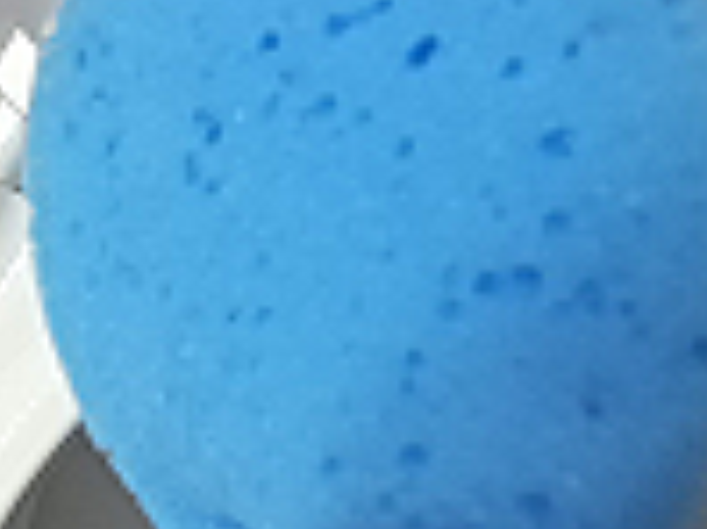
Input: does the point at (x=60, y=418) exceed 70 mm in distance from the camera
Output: yes
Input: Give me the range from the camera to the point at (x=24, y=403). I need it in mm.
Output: about 189 mm
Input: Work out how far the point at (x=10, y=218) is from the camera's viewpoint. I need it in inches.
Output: about 7.5 in
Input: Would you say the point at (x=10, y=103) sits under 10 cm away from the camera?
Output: no
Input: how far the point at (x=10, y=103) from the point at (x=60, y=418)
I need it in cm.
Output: about 10.1 cm
